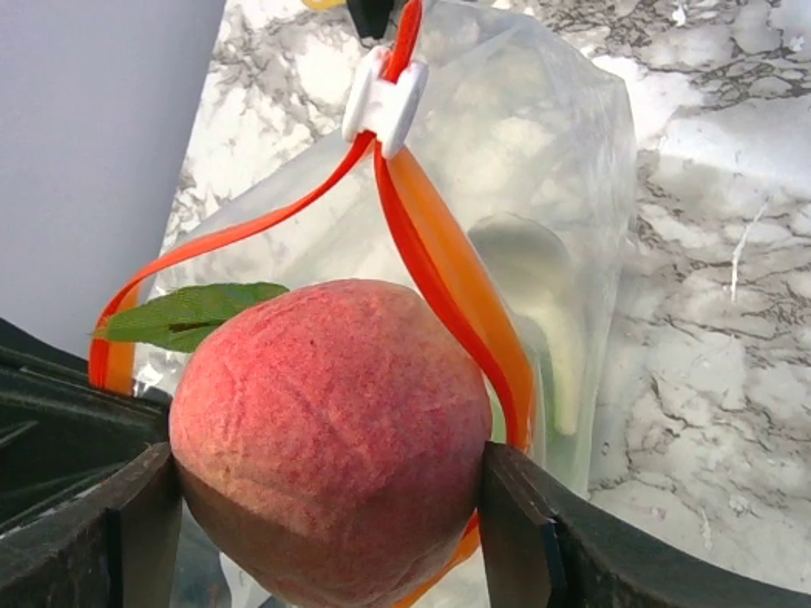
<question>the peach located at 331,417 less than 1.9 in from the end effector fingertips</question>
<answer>yes</answer>
